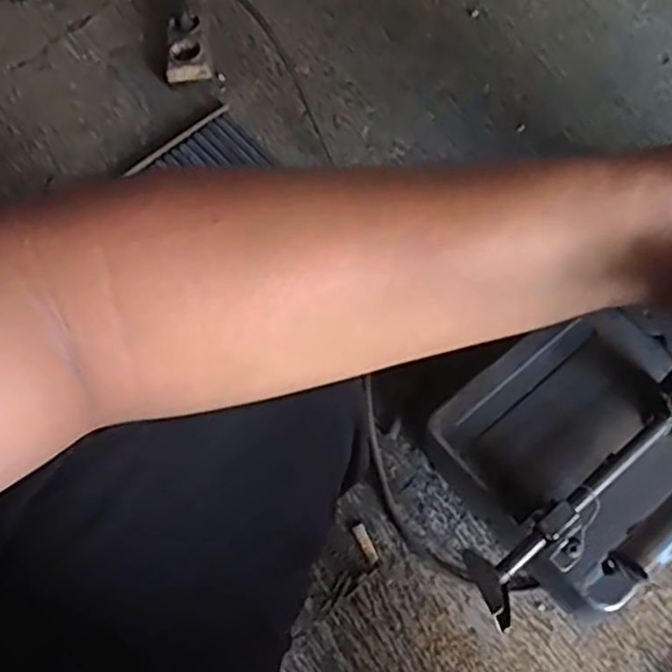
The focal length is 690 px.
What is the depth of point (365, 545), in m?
0.725
